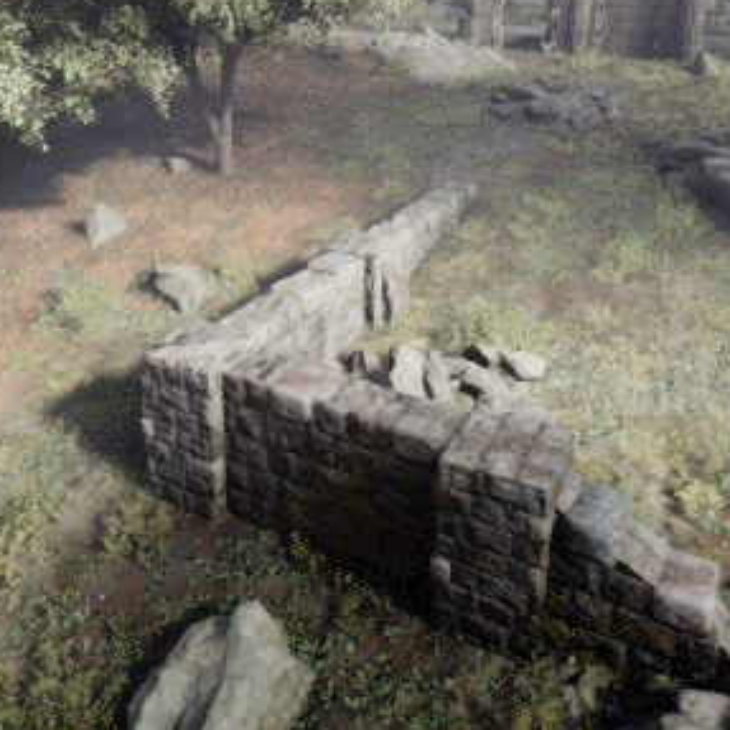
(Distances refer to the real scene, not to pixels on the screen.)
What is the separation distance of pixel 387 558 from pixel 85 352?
7.49 m

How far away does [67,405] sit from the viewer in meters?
14.4

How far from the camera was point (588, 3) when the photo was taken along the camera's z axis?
28.8 metres

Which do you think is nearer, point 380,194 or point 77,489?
point 77,489

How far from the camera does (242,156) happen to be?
22467 millimetres

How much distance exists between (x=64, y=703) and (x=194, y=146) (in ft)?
53.5

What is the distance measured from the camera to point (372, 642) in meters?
11.1

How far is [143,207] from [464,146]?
360 inches

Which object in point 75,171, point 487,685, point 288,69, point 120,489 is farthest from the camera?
point 288,69

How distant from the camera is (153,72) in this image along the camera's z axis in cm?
1637

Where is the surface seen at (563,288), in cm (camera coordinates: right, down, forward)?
(407, -165, 1685)

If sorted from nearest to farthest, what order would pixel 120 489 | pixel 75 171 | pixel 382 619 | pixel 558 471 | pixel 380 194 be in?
pixel 558 471 → pixel 382 619 → pixel 120 489 → pixel 380 194 → pixel 75 171

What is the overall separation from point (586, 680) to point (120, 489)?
23.1 ft

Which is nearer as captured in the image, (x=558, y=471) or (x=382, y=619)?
(x=558, y=471)

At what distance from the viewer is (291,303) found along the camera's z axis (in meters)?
13.5

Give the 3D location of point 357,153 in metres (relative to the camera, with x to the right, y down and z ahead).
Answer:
(-0.22, -6.04, 22.47)

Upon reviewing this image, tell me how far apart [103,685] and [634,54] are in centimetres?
2783

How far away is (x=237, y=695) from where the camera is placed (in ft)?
32.8

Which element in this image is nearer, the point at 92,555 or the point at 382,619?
the point at 382,619

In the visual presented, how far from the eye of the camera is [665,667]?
10185mm

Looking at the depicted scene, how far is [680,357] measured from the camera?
49.0ft

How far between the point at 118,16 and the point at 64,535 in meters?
10.9

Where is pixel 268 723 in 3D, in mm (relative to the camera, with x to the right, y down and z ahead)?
(-1096, 3853, 10170)
